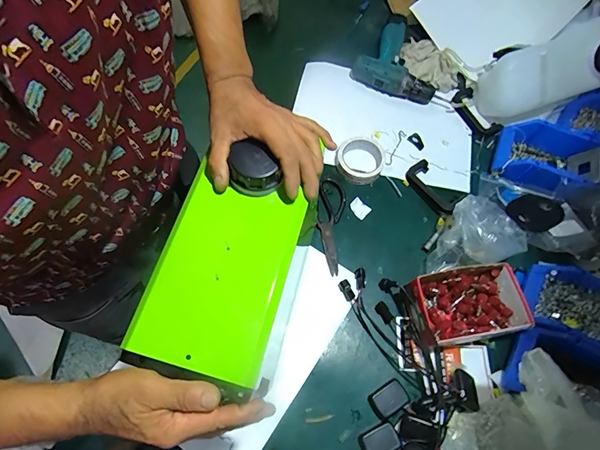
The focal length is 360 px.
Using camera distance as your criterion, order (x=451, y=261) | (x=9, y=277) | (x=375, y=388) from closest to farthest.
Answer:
(x=9, y=277), (x=375, y=388), (x=451, y=261)

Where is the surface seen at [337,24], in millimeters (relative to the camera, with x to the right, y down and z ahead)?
(186, -1017, 1889)

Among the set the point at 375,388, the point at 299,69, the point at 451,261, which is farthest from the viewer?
the point at 299,69

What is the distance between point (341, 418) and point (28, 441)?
1.409 ft

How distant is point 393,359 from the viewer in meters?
0.614

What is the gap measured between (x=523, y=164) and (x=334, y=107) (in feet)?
1.333

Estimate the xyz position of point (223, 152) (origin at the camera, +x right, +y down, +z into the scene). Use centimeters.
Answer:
(-8.6, -8.1, 40.4)

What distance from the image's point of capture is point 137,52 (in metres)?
0.278

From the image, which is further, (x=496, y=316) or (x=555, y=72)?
(x=555, y=72)

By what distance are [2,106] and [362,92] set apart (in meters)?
0.762

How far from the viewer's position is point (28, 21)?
0.189 meters

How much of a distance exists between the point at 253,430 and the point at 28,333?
111.6 cm

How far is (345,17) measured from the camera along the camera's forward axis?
185.8cm

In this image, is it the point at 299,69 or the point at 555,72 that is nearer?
the point at 555,72

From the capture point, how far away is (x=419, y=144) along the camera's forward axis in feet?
2.617

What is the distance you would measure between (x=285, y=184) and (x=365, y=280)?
0.330m

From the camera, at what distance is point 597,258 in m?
0.710

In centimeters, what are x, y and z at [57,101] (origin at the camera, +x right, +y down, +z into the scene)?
(-15.2, -7.7, 22.2)

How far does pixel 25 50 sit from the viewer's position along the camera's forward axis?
0.633ft

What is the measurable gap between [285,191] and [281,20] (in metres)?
1.987

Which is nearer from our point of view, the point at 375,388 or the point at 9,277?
the point at 9,277

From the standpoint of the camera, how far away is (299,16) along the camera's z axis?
2079 millimetres

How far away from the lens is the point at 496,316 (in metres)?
0.636
